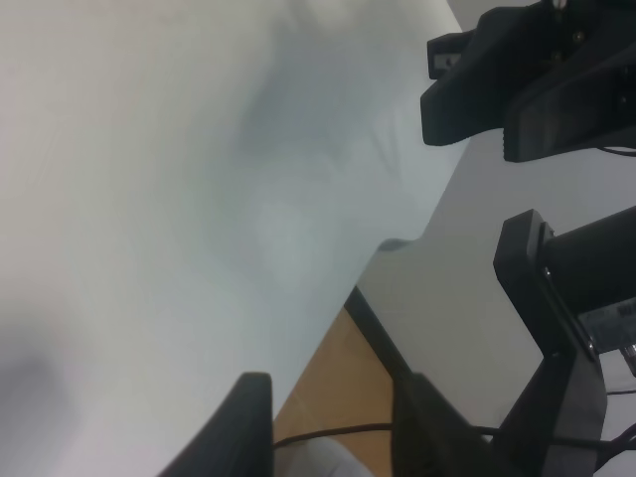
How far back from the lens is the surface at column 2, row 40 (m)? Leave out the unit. 0.192
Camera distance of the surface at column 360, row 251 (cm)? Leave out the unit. 32.3
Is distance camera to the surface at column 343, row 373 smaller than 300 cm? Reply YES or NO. YES
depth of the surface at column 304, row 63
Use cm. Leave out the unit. 34.6
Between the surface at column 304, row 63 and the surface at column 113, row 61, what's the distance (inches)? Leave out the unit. 5.6
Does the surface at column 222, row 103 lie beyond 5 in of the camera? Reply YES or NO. YES
